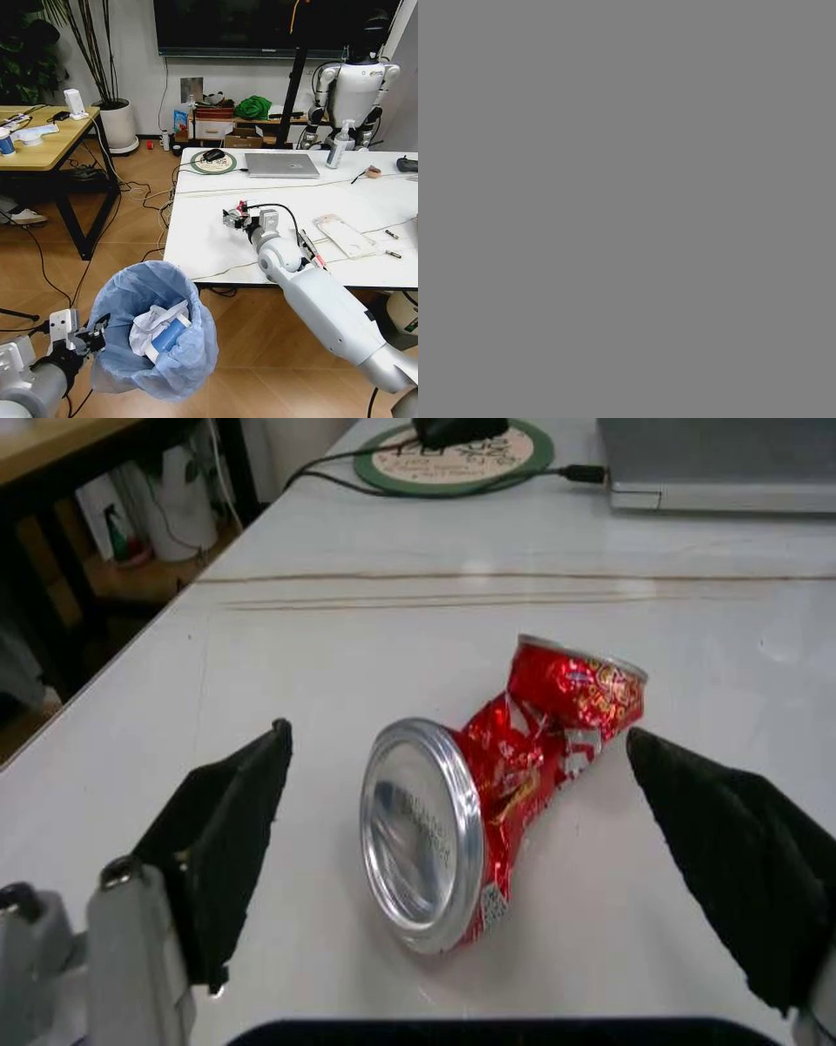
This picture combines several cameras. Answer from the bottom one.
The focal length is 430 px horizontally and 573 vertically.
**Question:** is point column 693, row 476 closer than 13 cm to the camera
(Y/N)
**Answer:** N

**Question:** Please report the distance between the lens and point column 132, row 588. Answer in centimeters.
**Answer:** Depth: 207.0 cm.

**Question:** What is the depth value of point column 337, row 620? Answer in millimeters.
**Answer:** Roughly 274 mm from the viewpoint.

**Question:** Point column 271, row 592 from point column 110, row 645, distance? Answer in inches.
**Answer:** I get 72.4 in.

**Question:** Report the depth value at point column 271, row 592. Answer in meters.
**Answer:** Its depth is about 0.300 m.

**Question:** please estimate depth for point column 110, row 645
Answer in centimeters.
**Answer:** Depth: 172.2 cm.

